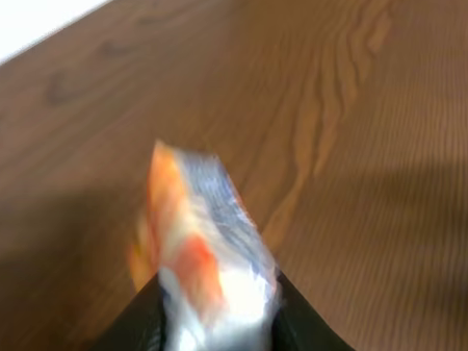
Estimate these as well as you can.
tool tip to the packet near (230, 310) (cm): 2.3
